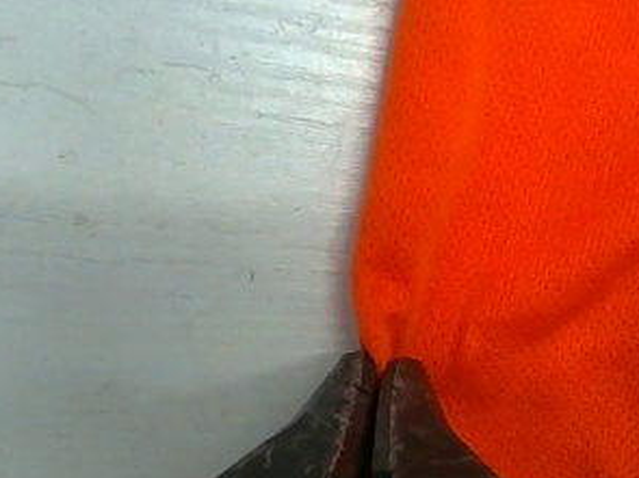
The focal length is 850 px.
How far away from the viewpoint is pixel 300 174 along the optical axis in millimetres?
148

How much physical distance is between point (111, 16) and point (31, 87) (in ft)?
0.057

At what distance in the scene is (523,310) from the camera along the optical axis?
0.150m

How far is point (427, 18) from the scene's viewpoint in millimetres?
144

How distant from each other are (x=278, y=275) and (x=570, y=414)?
5.8cm

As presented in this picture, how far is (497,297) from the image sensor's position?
0.150m

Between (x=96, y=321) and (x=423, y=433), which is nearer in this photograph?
(x=423, y=433)

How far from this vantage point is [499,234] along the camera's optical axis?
0.490 ft

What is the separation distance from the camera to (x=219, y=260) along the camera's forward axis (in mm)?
148

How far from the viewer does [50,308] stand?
14.8 centimetres

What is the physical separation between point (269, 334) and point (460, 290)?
3.4cm

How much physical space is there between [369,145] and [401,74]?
1.3 centimetres

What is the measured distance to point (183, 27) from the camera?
0.476 feet

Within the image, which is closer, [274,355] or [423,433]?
[423,433]

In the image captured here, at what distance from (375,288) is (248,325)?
23mm

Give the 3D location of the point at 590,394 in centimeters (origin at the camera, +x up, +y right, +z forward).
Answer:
(-2.8, 4.9, 15.0)

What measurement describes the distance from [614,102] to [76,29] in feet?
0.303

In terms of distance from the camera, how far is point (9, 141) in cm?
14.5

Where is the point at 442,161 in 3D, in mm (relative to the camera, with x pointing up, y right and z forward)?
(13, 21, 146)

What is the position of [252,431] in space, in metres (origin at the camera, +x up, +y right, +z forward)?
(-0.034, -0.012, 0.151)

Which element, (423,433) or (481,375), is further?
(481,375)
